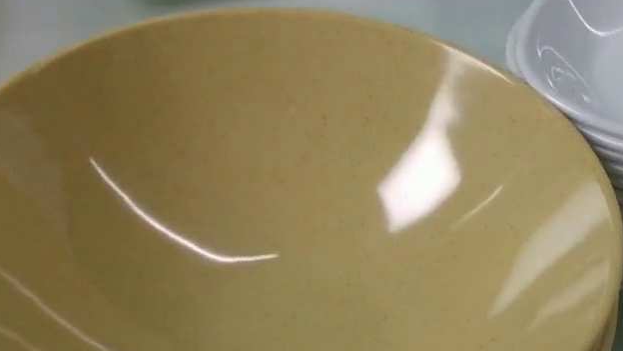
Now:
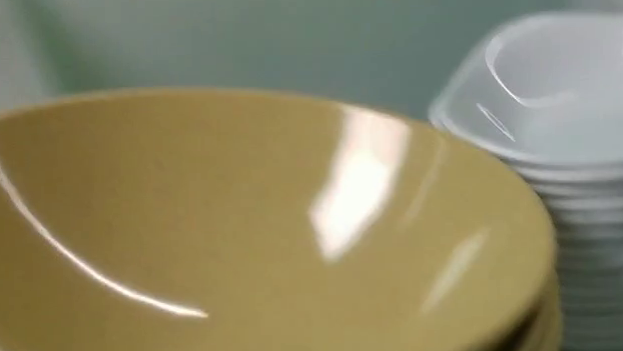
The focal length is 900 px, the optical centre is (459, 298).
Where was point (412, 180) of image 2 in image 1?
[484, 126]
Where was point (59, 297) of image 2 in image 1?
[142, 224]
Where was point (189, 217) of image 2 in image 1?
[261, 140]
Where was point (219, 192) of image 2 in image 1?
[290, 115]
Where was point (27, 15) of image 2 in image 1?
out of view
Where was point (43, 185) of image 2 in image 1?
[122, 112]
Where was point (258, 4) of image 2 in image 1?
out of view
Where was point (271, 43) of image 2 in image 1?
out of view
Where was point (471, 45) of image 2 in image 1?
out of view
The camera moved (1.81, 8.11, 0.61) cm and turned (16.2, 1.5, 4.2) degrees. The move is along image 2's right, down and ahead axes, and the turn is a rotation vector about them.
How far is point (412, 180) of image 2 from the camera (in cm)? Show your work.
In image 1: (484, 126)
Lens distortion: small
Corrected for the turn = (484, 126) rotated by (-16.2, -1.5, -4.2) degrees = (457, 382)
Disparity in y = 382 − 180 = 202 px
Pixels from centre = 382 − 298 = 84 px
Depth = (focal length × move down − pixels from centre × move ahead) ÷ disparity = (900 × 8.11 − 84 × 0.61) ÷ 202 = (7299 − 51.24) ÷ 202 = 7247.76 ÷ 202 = 35.9 cm
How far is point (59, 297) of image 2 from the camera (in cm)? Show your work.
In image 1: (142, 224)
Lens distortion: small
Corrected for the turn = (142, 224) rotated by (-16.2, -1.5, -4.2) degrees = (113, 507)
Disparity in y = 507 − 297 = 210 px
Pixels from centre = 507 − 298 = 209 px
Depth = (focal length × move down − pixels from centre × move ahead) ÷ disparity = (900 × 8.11 − 209 × 0.61) ÷ 210 = (7299 − 127.49) ÷ 210 = 7171.51 ÷ 210 = 34.2 cm
